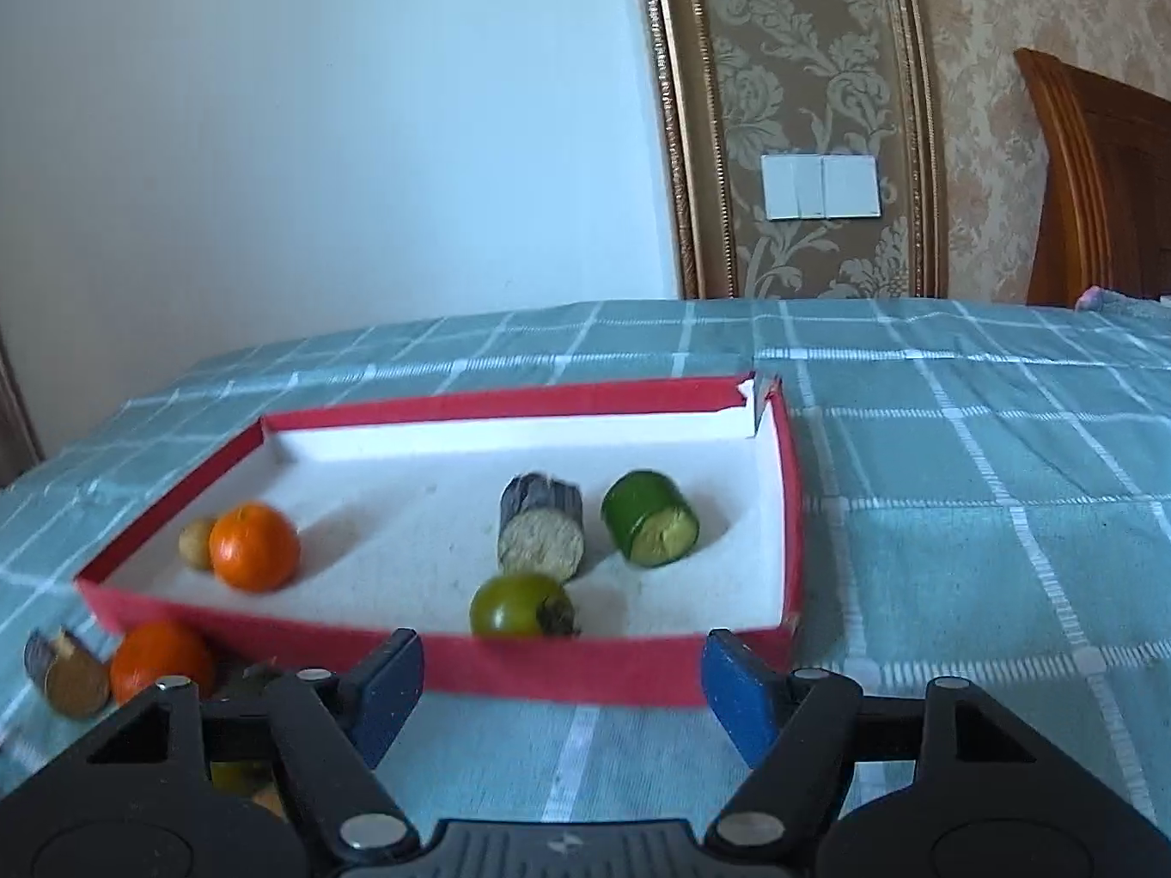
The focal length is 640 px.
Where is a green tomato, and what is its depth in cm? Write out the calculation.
Position in the image: (509, 604)
Opposite edges: (471, 604), (572, 604)
Apparent size = 572 - 471 = 101 px
Actual size ~ 3.3 cm
Distance = focal length * actual size / apparent size = 640 * 3.3 / 101 = 20.9 cm
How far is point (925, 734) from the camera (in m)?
0.070
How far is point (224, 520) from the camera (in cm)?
26.2
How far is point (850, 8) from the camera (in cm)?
61.9
